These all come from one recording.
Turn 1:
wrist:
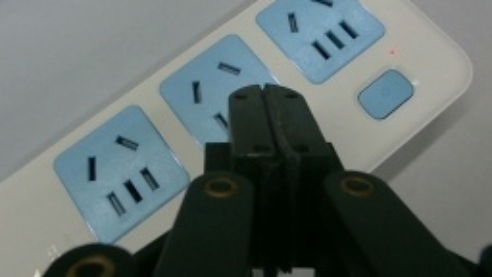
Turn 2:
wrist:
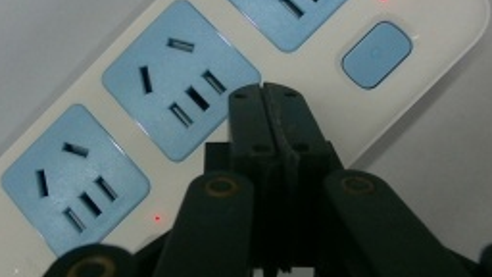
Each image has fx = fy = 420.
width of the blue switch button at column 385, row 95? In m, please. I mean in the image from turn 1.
0.011

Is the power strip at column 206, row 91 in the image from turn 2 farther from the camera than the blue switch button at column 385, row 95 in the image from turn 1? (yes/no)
no

